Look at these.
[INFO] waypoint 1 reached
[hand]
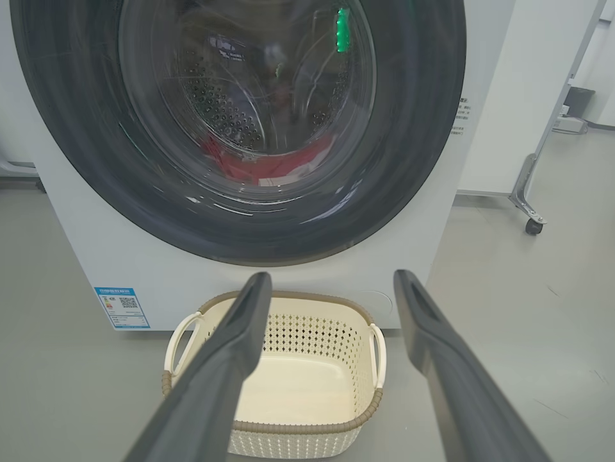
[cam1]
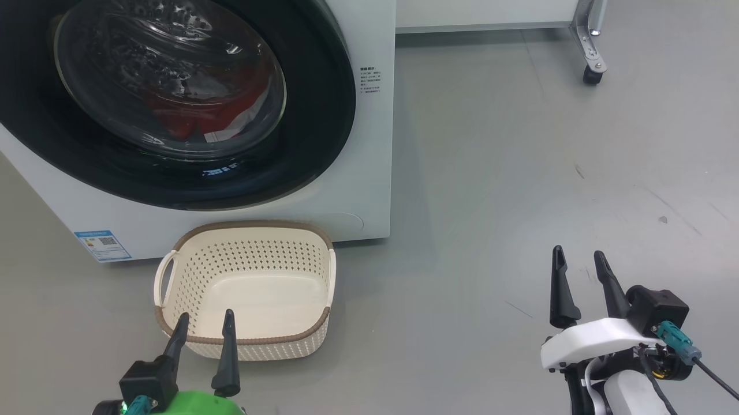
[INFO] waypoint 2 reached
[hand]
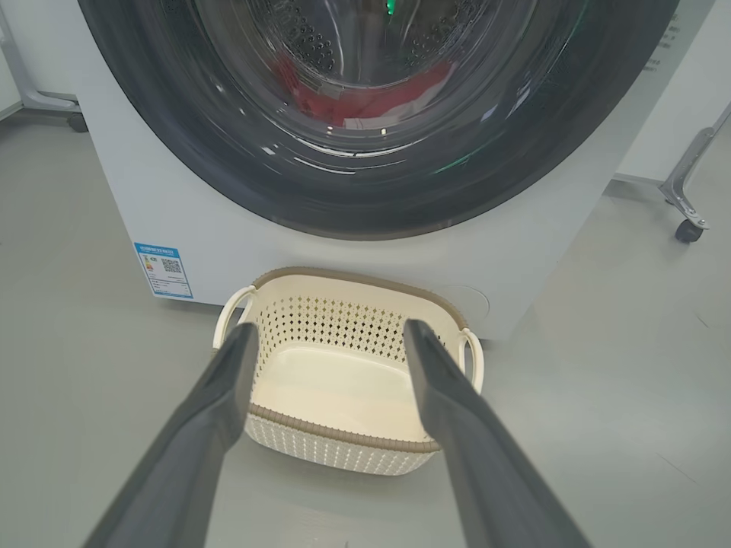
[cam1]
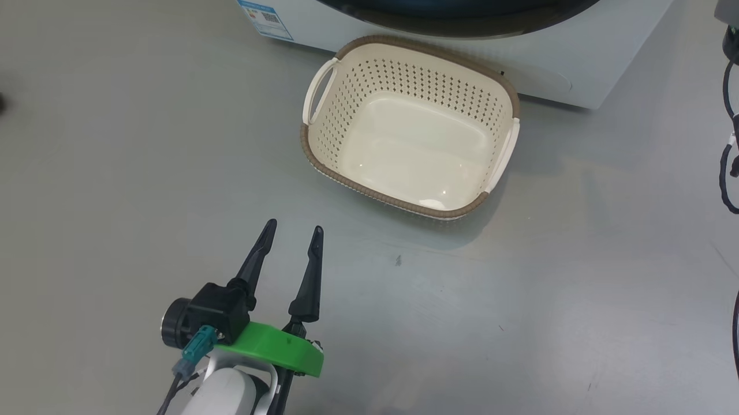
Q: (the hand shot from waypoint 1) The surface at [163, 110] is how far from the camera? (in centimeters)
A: The range from the camera to the surface at [163, 110] is 43.4 centimeters.
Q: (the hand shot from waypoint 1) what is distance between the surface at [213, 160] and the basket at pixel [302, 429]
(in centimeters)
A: Measured point to point, the surface at [213, 160] and the basket at pixel [302, 429] are 38.1 centimeters apart.
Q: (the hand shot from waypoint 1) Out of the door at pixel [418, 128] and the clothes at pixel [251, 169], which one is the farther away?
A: Measured from the camera, the farther of the door at pixel [418, 128] and the clothes at pixel [251, 169] is the clothes.
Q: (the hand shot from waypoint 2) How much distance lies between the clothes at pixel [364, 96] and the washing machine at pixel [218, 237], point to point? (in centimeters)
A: Straight-line distance, the clothes at pixel [364, 96] to the washing machine at pixel [218, 237]: 25.8 centimeters.
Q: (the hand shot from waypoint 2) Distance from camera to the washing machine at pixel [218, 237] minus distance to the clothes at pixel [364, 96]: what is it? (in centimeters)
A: The range offset of the washing machine at pixel [218, 237] beyond the clothes at pixel [364, 96] is 7.0 centimeters.
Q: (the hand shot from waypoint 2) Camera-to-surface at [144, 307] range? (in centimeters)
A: The range from the camera to the surface at [144, 307] is 59.8 centimeters.
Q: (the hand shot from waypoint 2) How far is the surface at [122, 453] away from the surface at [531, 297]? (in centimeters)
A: The vector from the surface at [122, 453] to the surface at [531, 297] has a length of 58.6 centimeters.
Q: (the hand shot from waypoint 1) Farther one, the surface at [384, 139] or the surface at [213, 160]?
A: Comparing the surface at [213, 160] and the surface at [384, 139], the more distant object is the surface at [213, 160].
